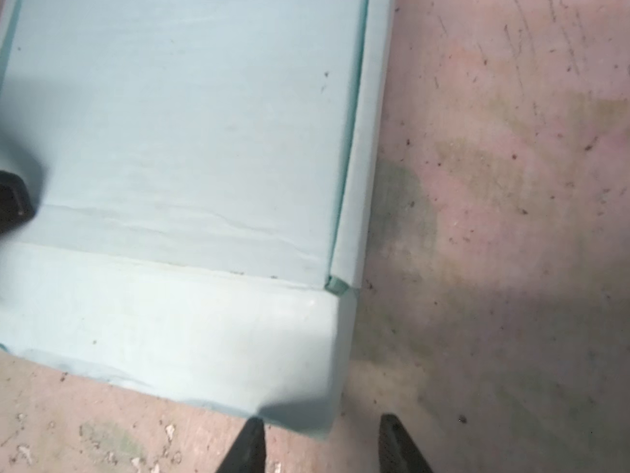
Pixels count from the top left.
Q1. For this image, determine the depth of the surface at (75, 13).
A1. About 0.129 metres.

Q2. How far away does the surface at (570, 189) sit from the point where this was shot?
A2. About 0.115 metres.

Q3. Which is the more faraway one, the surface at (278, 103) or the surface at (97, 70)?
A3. The surface at (97, 70).

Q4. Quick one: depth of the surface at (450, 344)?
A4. About 0.114 metres.

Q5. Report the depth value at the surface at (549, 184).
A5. About 0.116 metres.

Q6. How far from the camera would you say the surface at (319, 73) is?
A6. About 0.100 metres.

